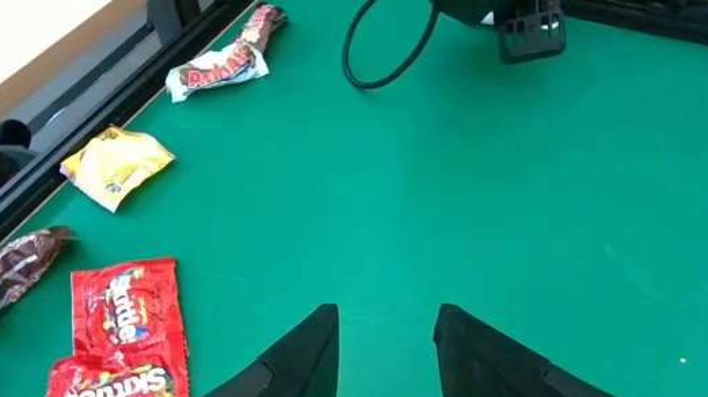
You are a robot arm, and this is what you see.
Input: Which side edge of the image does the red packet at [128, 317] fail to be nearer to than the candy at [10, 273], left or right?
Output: left
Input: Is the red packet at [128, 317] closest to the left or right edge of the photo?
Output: left
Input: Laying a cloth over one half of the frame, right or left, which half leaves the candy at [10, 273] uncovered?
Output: right
